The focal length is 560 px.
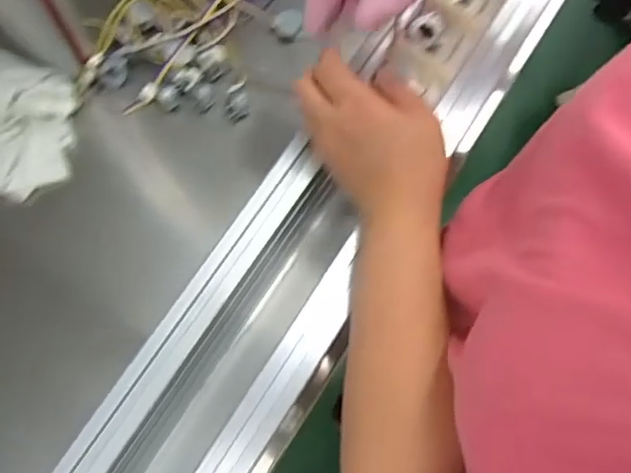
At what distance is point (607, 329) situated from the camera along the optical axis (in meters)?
0.20

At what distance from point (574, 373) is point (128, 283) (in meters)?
0.97

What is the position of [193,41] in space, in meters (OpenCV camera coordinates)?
(-0.124, -0.198, 0.561)

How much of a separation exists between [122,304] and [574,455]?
0.98 m

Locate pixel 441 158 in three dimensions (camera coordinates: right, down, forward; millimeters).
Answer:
(79, -49, 359)

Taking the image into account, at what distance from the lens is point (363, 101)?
352mm

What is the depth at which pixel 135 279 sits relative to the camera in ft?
3.51

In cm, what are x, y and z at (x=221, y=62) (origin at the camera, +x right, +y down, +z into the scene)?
(-9.4, -17.2, 55.0)

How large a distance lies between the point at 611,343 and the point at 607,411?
2.4 cm

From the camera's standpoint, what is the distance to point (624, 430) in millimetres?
182

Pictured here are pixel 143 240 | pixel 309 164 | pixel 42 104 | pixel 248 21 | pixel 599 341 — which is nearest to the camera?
pixel 599 341

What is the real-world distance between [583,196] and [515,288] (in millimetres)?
49

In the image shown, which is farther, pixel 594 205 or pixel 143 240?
pixel 143 240

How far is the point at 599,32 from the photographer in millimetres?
1336

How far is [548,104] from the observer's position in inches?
57.03

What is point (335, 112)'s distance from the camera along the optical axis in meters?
0.36

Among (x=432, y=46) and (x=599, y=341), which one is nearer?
(x=599, y=341)

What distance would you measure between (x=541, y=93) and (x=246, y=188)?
827 mm

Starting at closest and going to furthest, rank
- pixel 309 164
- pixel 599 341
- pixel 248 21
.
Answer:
1. pixel 599 341
2. pixel 309 164
3. pixel 248 21

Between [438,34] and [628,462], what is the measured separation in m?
0.33

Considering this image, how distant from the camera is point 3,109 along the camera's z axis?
1.660 ft

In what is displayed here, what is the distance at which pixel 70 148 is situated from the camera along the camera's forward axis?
21.12 inches
